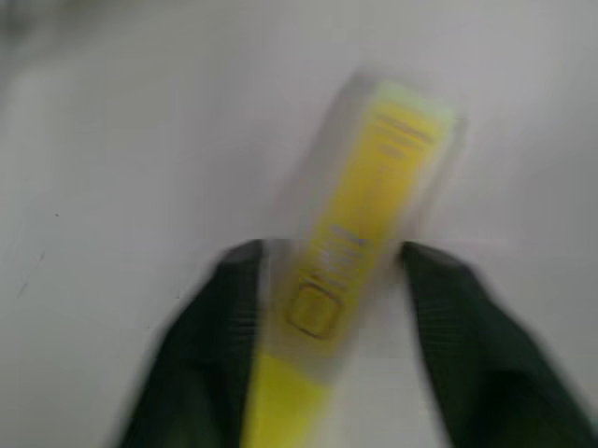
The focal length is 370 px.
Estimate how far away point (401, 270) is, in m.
0.096
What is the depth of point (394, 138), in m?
0.092
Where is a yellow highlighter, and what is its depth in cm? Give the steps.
Pixel: (391, 135)
Endpoints: (245, 421), (407, 88)
Apparent size = √((407 - 245)² + (421 - 88)²) = 370 px
True size ≈ 9.1 cm
Depth = focal length · true size / apparent size = 370 · 9.1 / 370 = 9.1 cm
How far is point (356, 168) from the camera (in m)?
0.093
